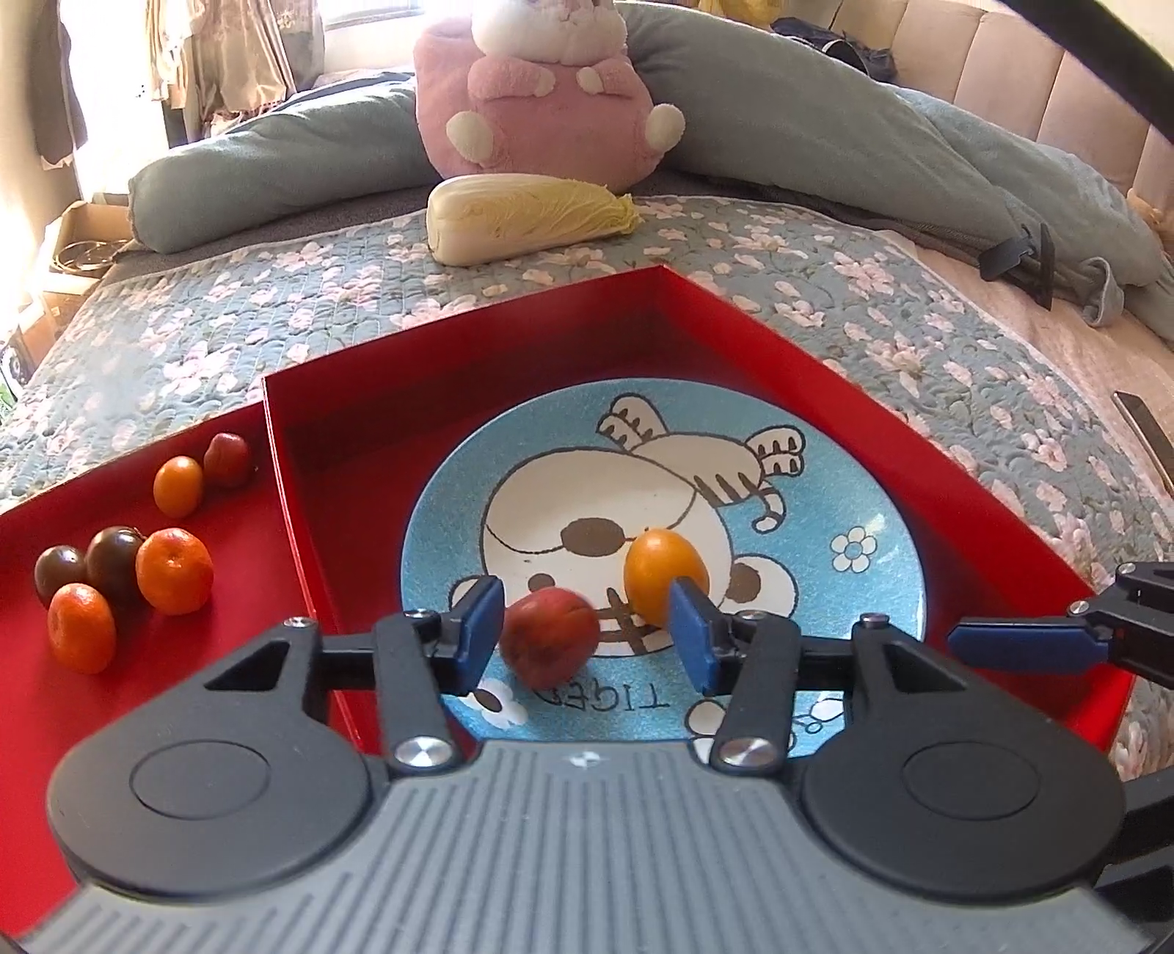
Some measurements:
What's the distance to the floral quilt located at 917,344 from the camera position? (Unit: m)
Approximately 0.387 m.
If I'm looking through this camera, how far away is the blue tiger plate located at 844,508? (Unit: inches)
The camera is 9.0 in from the blue tiger plate located at 844,508.
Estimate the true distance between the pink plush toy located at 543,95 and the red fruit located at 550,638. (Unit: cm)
~58.7 cm
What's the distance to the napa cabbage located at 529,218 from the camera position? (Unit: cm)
Approximately 44.7 cm.
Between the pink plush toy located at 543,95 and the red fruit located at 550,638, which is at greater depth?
The pink plush toy, by depth.
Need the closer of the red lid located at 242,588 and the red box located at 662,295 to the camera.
Going with the red lid.
